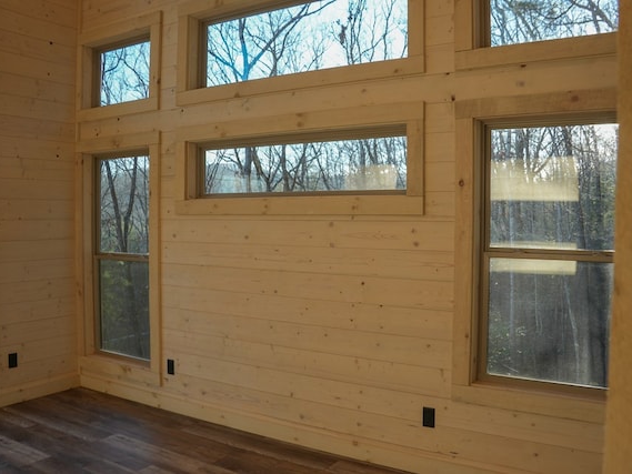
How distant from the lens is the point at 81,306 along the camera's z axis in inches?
173

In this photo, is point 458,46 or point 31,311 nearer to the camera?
point 458,46

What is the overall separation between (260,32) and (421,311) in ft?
6.99

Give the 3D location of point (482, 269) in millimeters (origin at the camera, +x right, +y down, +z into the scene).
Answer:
(876, 169, 2696)

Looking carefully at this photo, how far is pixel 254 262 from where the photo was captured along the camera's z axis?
11.1ft

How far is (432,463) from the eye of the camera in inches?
108

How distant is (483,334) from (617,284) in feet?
7.15

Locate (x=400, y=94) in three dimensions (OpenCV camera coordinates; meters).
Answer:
(0.46, -0.78, 2.82)

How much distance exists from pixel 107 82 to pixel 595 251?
3881 mm

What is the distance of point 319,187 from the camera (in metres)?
3.23

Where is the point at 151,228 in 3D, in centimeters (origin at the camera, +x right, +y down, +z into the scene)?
(-121, -7, 385)

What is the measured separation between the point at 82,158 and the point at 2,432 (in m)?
2.12

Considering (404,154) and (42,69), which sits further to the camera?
(42,69)

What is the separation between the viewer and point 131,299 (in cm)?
422

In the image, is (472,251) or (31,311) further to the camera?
(31,311)

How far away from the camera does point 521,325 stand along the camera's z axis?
264 cm

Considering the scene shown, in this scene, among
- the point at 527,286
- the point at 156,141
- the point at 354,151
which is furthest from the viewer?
the point at 156,141

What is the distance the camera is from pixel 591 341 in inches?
97.2

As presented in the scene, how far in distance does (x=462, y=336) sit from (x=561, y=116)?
1193 mm

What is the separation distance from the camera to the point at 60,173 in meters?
4.26

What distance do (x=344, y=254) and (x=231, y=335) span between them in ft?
3.44

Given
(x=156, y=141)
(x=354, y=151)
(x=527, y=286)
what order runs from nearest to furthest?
1. (x=527, y=286)
2. (x=354, y=151)
3. (x=156, y=141)

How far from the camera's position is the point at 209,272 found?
3.60 m
